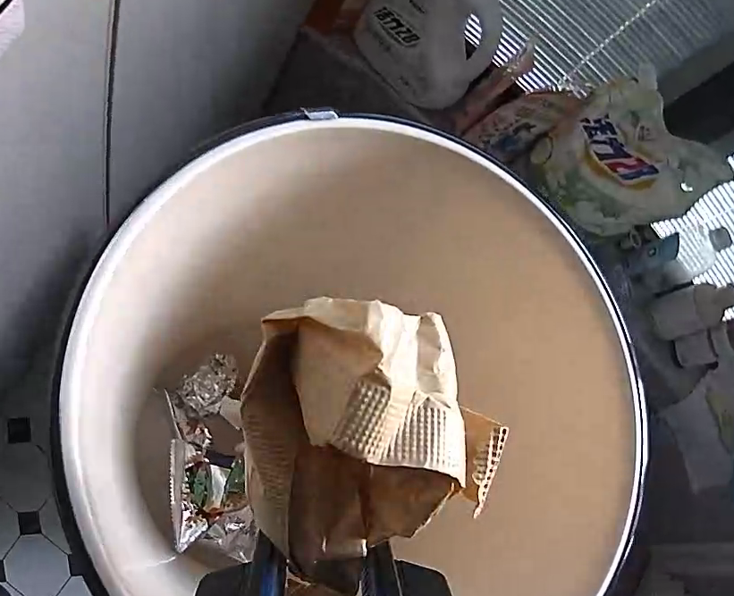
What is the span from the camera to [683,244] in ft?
2.203

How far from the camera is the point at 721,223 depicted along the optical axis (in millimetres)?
670

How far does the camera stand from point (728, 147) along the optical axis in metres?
0.593

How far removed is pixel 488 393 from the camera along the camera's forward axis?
312 millimetres

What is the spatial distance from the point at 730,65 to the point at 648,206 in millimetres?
222

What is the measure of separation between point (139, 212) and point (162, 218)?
0.011 meters

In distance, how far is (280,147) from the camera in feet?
0.667

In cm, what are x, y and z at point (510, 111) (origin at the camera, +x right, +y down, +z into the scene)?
(17.5, -23.2, 63.2)

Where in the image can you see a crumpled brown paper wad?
(364, 415)

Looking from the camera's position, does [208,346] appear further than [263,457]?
Yes

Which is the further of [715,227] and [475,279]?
[715,227]

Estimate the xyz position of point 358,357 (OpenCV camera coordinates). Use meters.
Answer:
(-0.001, 0.010, 0.091)

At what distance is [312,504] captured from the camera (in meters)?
0.095

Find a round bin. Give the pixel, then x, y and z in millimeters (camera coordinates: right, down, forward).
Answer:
(543, 351), at (91, 25, 273)

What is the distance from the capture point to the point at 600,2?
56.9 cm

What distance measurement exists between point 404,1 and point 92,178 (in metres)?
0.409

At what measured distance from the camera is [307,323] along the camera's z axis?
0.319 ft

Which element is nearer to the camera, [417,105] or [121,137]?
[121,137]

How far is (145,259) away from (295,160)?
0.240 feet
